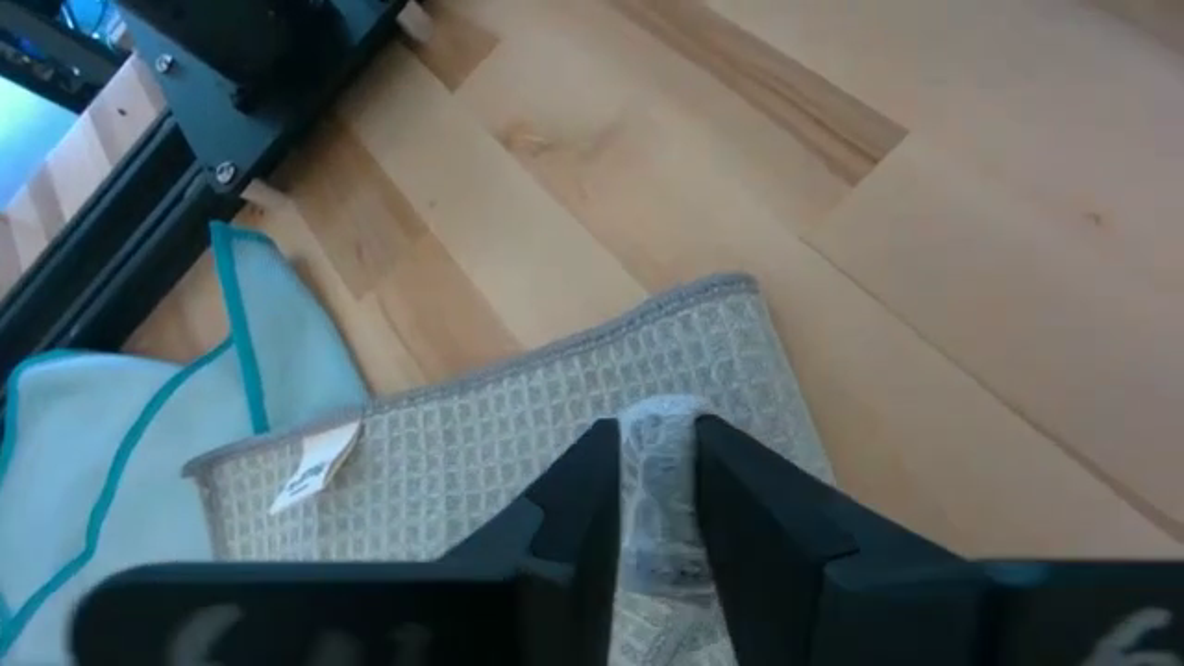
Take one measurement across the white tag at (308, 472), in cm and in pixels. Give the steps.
Real size ≈ 3.7 cm
Opposite edges: (284, 509), (339, 427)
Apparent size = sqrt((339 - 284)^2 + (509 - 427)^2) = 99 px
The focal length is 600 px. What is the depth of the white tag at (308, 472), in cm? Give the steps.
Distance = focal length * real size / apparent size = 600 * 3.7 / 99 = 22.4 cm
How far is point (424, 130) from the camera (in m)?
0.256
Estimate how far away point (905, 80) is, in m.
0.178
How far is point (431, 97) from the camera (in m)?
0.260
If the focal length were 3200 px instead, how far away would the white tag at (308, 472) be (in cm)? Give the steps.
Distance = focal length * real size / apparent size = 3200 * 3.7 / 99 = 119.6 cm
